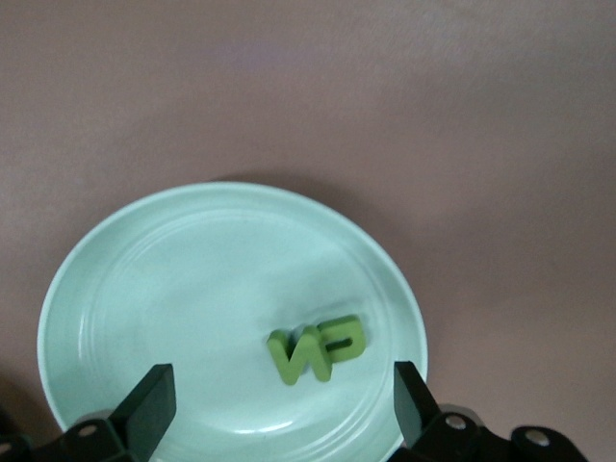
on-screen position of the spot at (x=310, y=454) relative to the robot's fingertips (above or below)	below
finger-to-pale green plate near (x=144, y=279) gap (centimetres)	9.2
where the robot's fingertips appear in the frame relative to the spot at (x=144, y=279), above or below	below
